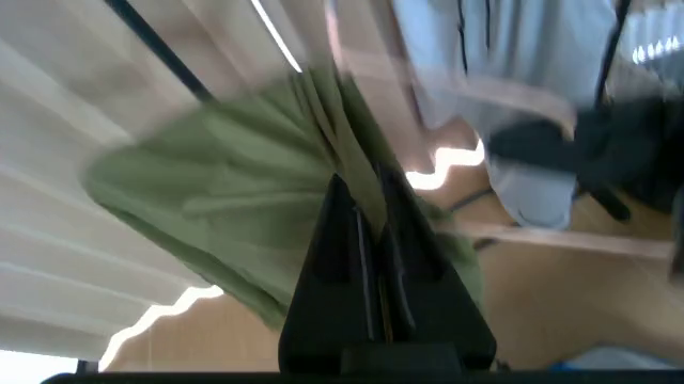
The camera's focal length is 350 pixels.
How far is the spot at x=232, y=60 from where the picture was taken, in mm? about 769 mm
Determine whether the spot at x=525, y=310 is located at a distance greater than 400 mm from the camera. yes
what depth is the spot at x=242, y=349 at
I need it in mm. about 1313 mm
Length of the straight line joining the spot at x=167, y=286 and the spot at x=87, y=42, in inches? about 37.3 in
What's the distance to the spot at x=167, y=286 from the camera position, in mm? about 1314 mm
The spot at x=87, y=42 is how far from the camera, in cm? about 64.0 cm
